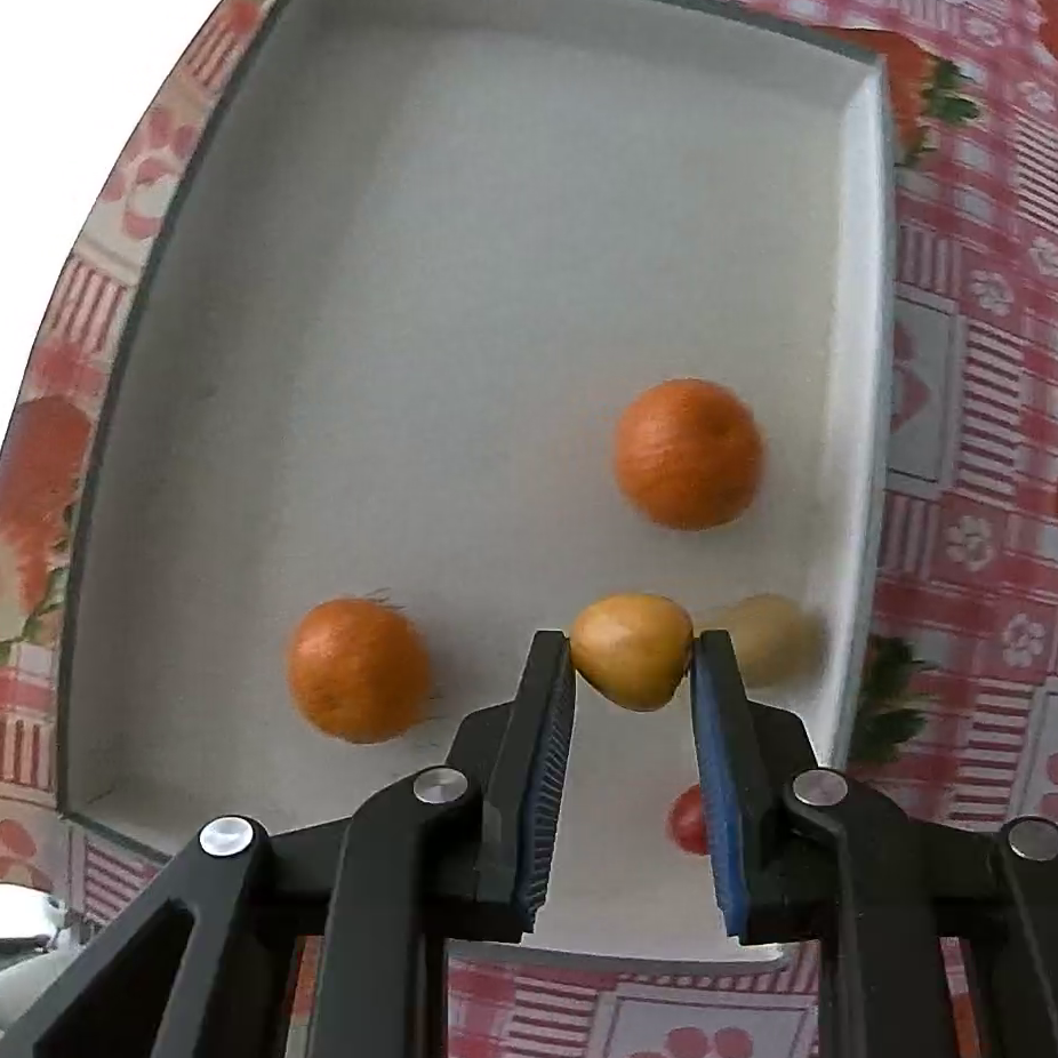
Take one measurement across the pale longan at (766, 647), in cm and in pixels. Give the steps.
Real span ≈ 2.6 cm
Edges: (747, 598), (781, 682)
Span in pixels = √((781 − 747)² + (682 − 598)²) = 91 px
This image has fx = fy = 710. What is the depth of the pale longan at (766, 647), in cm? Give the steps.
Depth = focal length × real span / span in pixels = 710 × 2.6 / 91 = 20.3 cm
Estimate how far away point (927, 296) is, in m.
0.24
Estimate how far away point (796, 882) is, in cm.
6.5
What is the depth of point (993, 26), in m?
0.28
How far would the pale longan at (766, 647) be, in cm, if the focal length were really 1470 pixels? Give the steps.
Depth = focal length × real span / span in pixels = 1470 × 2.6 / 91 = 42.0 cm
